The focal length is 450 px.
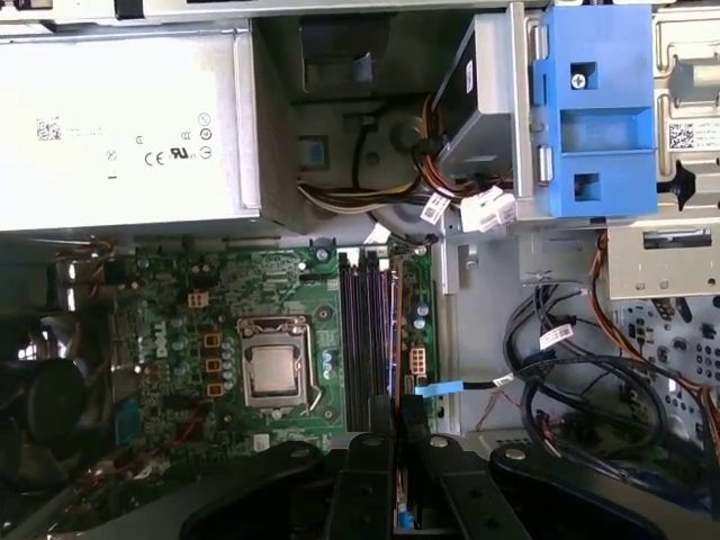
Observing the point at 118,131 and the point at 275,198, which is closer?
the point at 118,131

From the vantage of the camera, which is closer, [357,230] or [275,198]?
[275,198]

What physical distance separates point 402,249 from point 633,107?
177 mm

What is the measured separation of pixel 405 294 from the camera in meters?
0.33

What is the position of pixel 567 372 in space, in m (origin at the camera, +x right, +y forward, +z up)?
(0.162, 0.347, -0.077)

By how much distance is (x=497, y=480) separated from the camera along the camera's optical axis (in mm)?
104

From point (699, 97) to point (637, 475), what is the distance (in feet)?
0.67

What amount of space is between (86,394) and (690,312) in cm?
36.8

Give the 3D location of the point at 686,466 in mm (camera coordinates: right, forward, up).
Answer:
(201, 271, -118)

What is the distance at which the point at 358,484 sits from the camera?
0.299ft

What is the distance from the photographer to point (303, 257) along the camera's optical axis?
0.33 m

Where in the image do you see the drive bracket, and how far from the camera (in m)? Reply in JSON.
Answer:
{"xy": [596, 113], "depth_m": 0.175}

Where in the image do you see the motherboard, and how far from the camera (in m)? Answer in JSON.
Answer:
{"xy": [181, 293], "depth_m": 0.329}

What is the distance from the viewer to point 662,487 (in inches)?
10.00

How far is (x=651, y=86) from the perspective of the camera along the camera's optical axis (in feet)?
0.56

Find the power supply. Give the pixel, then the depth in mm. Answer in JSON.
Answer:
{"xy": [125, 125], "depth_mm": 182}

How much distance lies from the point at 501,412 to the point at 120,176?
30.6cm

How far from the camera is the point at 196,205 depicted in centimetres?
18.4

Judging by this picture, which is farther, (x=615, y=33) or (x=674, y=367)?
(x=674, y=367)

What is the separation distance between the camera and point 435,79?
282 millimetres
